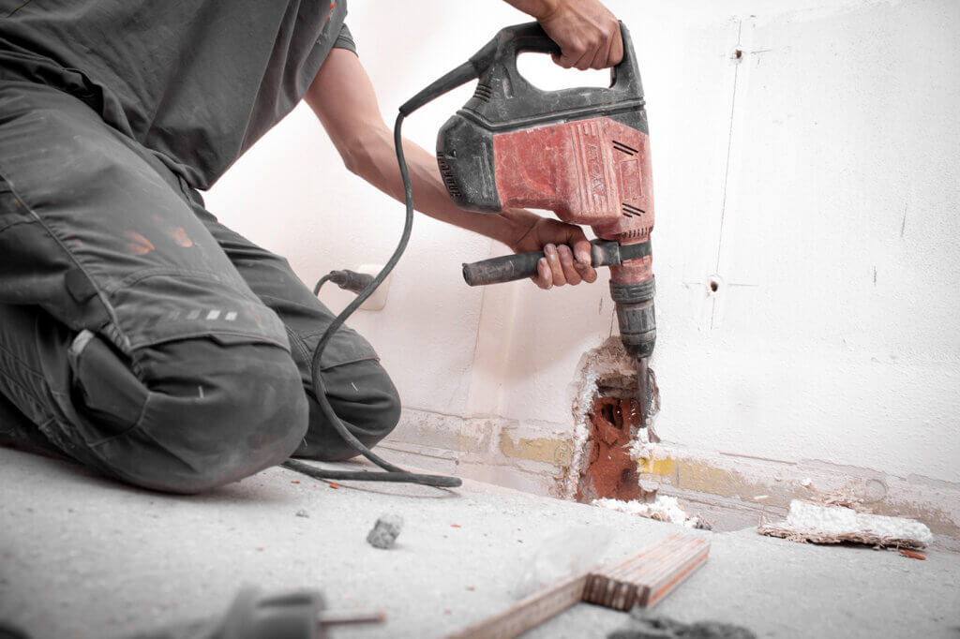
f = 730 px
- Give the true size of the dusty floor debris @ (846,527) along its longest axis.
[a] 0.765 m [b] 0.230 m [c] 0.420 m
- b
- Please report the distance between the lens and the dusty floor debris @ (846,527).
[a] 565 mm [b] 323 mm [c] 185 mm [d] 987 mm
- d
